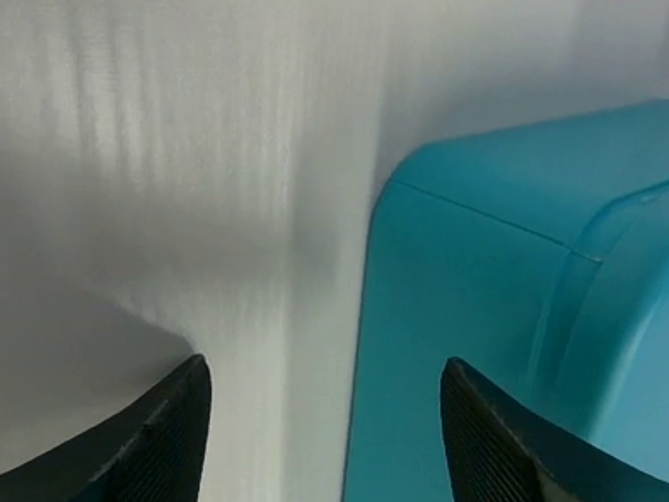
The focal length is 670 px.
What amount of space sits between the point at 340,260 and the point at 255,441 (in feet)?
0.17

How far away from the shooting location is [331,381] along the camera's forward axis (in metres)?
0.18

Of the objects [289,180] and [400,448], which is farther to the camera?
[400,448]

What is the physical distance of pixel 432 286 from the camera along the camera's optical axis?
160 millimetres

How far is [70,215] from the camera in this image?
116 millimetres

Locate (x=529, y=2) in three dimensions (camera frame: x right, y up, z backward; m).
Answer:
(0.052, 0.066, -0.183)

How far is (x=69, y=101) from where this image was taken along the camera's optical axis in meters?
0.11

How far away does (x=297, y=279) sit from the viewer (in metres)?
0.16

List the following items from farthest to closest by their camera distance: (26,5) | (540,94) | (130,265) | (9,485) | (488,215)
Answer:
(540,94), (488,215), (130,265), (26,5), (9,485)

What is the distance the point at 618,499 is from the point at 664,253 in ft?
0.24

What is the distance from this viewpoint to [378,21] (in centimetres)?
14.8

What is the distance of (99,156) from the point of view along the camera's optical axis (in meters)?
0.12

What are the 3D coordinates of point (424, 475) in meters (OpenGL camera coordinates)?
(0.024, -0.061, -0.178)

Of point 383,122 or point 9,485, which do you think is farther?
point 383,122

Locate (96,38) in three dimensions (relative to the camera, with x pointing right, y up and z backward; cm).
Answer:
(-3.8, 3.4, -10.9)

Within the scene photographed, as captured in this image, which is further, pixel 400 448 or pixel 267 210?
pixel 400 448

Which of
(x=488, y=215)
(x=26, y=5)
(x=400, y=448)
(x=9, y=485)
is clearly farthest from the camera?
(x=400, y=448)

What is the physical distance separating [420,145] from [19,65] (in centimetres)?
9.9

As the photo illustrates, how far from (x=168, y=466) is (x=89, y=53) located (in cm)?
6.8

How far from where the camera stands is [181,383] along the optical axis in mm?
126

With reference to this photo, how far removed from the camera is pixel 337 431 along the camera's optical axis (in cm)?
19.2

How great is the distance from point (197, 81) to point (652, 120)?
0.540ft

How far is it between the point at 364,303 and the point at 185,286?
56 millimetres
